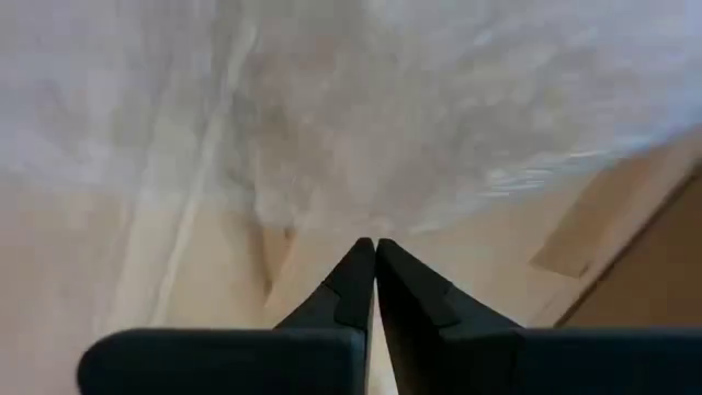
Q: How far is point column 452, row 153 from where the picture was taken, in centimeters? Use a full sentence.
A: The range from the camera to point column 452, row 153 is 16 cm.
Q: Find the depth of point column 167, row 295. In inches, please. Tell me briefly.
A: Point column 167, row 295 sits 6 in from the camera.
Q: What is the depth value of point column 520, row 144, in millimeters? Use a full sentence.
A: Seen from the camera, point column 520, row 144 lies at a depth of 157 mm.
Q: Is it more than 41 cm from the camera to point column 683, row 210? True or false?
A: false
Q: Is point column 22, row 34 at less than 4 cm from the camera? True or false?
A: false
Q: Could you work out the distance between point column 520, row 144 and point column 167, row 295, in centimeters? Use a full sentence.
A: The segment joining point column 520, row 144 and point column 167, row 295 has a length of 17 cm.
